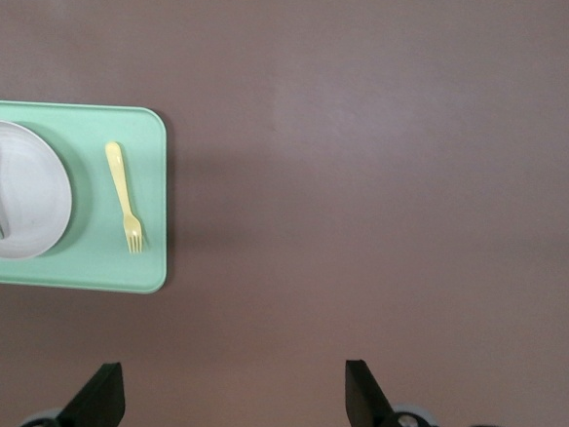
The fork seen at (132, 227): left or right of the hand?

The lateral correction needed for the fork seen at (132, 227) is to the left.

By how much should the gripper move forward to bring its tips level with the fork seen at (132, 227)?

The along-axis distance from the fingertips to the fork seen at (132, 227) works out to 38.6 cm.

